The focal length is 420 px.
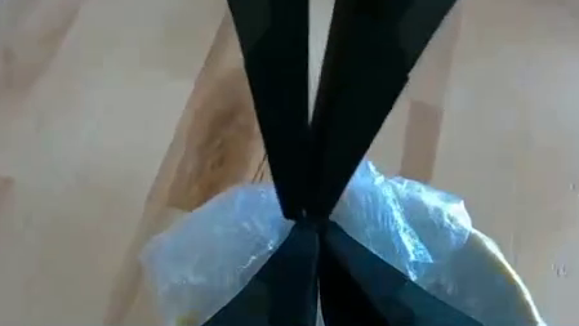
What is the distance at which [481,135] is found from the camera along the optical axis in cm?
18.1

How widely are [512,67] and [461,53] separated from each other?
24mm

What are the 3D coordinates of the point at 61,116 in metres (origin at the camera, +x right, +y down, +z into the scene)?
(-0.106, -0.022, 0.194)

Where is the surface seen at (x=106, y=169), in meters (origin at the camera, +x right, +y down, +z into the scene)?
(-0.081, 0.003, 0.184)

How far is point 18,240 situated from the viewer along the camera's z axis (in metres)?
0.176

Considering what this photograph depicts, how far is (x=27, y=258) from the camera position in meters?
0.174

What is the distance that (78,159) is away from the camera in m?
0.186

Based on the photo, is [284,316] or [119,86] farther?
[119,86]

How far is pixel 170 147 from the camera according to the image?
0.186m

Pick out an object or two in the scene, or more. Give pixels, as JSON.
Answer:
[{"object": "wrap", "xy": [393, 235]}]

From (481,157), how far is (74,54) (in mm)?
195

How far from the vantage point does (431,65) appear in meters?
0.194

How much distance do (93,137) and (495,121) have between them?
0.180m

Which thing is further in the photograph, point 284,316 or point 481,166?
point 481,166

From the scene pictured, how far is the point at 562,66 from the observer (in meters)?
0.190

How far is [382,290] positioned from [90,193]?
0.499 ft

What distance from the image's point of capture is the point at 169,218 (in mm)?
176
